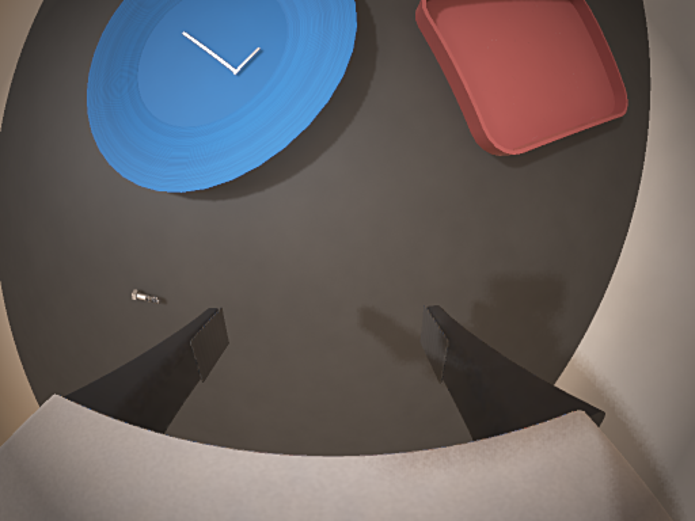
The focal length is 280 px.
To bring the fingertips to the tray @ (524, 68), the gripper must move 16.0 cm to the right, 16.9 cm up and 9.3 cm forward.
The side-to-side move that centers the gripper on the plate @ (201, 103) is 9.6 cm to the left.
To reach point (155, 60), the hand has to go left.
